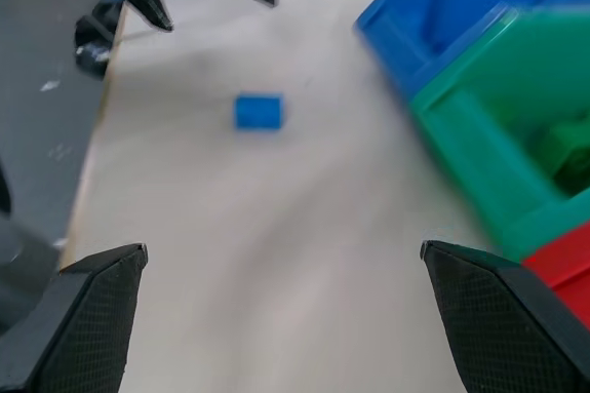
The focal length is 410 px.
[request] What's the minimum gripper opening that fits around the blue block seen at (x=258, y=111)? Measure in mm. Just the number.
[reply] 31
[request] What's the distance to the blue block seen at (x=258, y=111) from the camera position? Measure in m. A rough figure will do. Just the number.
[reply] 0.26
